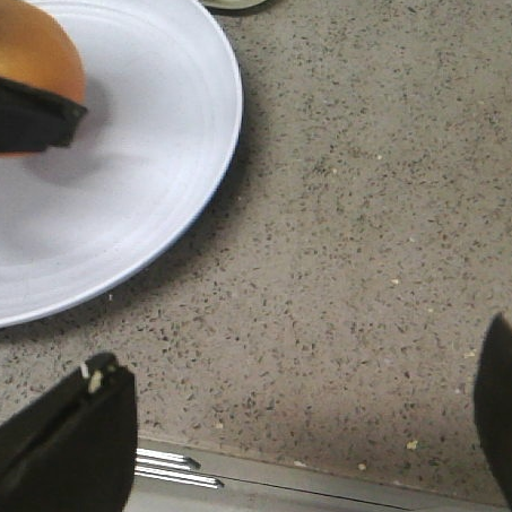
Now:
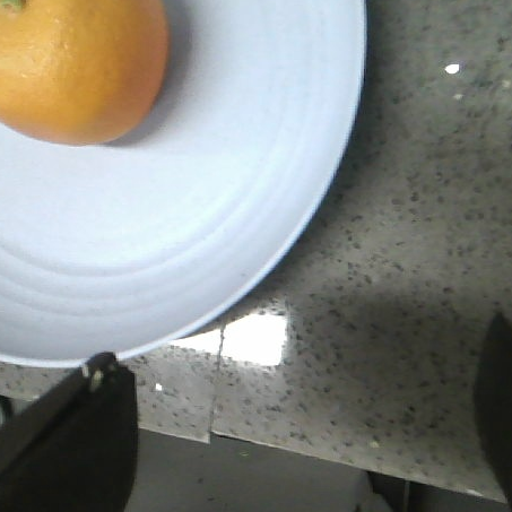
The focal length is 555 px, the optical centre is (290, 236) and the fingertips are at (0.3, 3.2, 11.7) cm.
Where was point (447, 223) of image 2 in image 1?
[291, 256]
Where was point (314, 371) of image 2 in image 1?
[175, 366]
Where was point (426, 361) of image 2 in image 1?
[268, 355]
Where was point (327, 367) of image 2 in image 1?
[186, 363]
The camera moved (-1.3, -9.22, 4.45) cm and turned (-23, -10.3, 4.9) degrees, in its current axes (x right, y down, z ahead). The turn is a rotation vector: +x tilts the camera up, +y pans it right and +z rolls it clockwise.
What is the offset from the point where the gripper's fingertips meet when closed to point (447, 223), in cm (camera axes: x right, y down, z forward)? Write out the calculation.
Same point in image 1: (291, 256)
Lens distortion: small
Corrected for the turn = (291, 256) rotated by (23, 10.3, -4.9) degrees = (388, 17)
Disparity in y = 17 − 223 = -206 px
Pixels from centre = 17 − 236 = -219 px
Depth = (focal length × move down − pixels from centre × move ahead) ÷ disparity = (555 × (-9.22) − (-219) × 4.45) ÷ (-206) = (-5117.1 − (-974.55)) ÷ (-206) = -4142.55 ÷ (-206) = 20.1 cm
Right of the camera = (x − centre x) × depth ÷ focal length = (447 − 290) × 20.1 ÷ 555 = 5.7 cm
Down from the camera = (y − centre y) × depth ÷ focal length = (223 − 236) × 20.1 ÷ 555 = -0.5 cm
From the fingertips = (right, down, depth) − fingertips = (5.7, -0.5, 20.1) − (0.3, 3.2, 11.7) = (5.4, -3.7, 8.4) cm
Between the fingers? no
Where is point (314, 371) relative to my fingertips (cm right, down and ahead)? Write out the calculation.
Same point in image 1: (175, 366)
Lens distortion: small
Corrected for the turn = (175, 366) rotated by (23, 10.3, -4.9) degrees = (280, 144)
Disparity in y = 144 − 371 = -227 px
Pixels from centre = 144 − 236 = -92 px
Depth = (focal length × move down − pixels from centre × move ahead) ÷ disparity = (555 × (-9.22) − (-92) × 4.45) ÷ (-227) = (-5117.1 − (-409.4)) ÷ (-227) = -4707.7 ÷ (-227) = 20.7 cm
Right of the camera = (x − centre x) × depth ÷ focal length = (314 − 290) × 20.7 ÷ 555 = 0.9 cm
Down from the camera = (y − centre y) × depth ÷ focal length = (371 − 236) × 20.7 ÷ 555 = 5.0 cm
From the fingertips = (right, down, depth) − fingertips = (0.9, 5.0, 20.7) − (0.3, 3.2, 11.7) = (0.6, 1.8, 9.0) cm
Between the fingers? no
